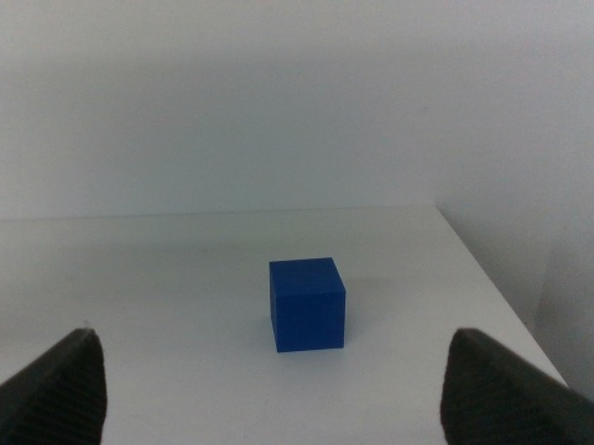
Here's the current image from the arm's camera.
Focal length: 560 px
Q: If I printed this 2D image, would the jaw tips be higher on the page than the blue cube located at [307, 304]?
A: no
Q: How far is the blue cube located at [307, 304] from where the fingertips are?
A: ~28.0 centimetres
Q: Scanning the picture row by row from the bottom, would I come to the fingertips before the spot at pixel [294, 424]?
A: no
